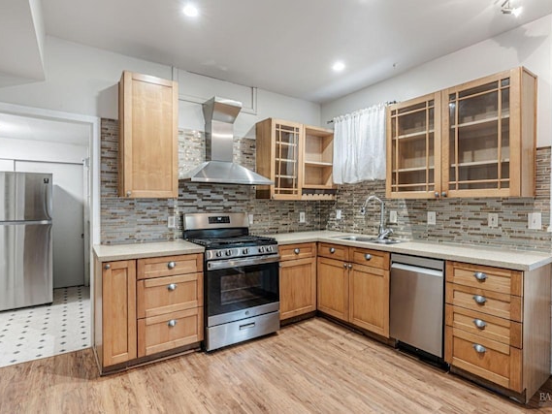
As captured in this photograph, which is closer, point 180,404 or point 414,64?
point 180,404

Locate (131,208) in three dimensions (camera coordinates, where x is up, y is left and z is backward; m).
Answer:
(-0.02, 1.34, -2.95)

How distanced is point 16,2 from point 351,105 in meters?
3.22

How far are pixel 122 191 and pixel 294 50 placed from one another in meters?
1.92

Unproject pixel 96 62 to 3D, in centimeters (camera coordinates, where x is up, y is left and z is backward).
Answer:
(126, 156, -277)

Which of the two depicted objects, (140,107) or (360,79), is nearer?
(140,107)

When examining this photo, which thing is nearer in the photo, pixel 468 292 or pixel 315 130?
pixel 468 292

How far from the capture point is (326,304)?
3.41 meters

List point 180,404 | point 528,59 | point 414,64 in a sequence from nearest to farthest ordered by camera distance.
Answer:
1. point 180,404
2. point 528,59
3. point 414,64

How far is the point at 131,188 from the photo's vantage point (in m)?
2.65

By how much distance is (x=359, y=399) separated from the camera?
2.09 metres

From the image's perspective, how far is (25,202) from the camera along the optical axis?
3.93 metres

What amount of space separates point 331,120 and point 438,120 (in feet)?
5.23

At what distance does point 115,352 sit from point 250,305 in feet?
3.70

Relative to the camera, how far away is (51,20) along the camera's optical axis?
2.32 m

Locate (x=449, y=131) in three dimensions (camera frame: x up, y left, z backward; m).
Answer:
(0.63, -1.43, -2.70)

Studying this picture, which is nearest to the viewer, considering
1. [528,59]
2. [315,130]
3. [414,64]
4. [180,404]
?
[180,404]

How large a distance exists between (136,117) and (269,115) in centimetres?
166

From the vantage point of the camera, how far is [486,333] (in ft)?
7.21

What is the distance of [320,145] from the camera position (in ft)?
13.7

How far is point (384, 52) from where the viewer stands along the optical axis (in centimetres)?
289

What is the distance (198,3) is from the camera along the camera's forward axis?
214cm

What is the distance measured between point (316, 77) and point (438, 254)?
215 centimetres
